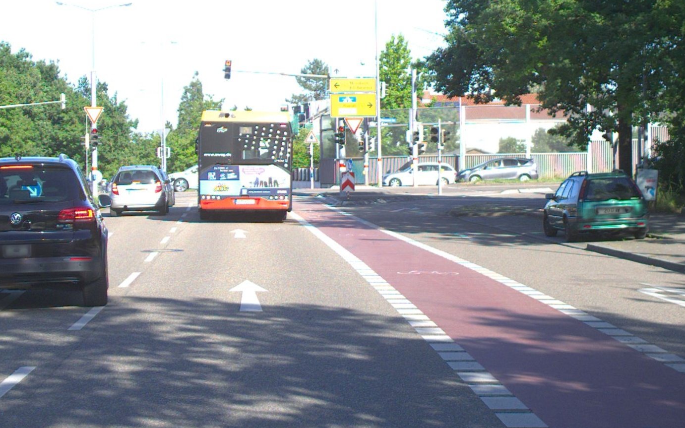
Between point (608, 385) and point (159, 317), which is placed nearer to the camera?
point (608, 385)

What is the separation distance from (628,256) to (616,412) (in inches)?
771

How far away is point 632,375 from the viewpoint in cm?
1300

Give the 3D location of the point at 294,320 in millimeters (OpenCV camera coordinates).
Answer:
(-483, 1065, 17068)

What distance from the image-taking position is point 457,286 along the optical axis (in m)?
21.8

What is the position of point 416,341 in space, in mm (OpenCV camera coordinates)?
(660, 1132, 15210)

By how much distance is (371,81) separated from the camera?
73652 millimetres

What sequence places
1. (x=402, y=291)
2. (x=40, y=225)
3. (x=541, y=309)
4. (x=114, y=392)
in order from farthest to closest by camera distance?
(x=402, y=291)
(x=541, y=309)
(x=40, y=225)
(x=114, y=392)

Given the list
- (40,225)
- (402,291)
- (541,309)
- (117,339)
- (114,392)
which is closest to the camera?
(114,392)

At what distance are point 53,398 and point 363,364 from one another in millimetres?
2979

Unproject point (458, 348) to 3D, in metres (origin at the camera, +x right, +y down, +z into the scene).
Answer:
(1.00, 1.15, 14.69)

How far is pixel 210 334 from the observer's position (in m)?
15.7

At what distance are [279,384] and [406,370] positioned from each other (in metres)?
1.29

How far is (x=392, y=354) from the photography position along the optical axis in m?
14.2

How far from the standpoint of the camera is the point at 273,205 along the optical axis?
45.5 meters

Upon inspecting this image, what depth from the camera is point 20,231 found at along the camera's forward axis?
1727 cm

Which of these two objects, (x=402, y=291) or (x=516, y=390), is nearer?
(x=516, y=390)

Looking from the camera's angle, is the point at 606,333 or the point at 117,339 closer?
the point at 117,339

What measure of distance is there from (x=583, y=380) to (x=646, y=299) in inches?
312

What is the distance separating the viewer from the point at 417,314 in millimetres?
17850

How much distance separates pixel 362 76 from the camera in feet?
242

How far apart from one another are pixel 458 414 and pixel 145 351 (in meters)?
4.13

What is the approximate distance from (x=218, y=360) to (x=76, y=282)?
14.0 ft
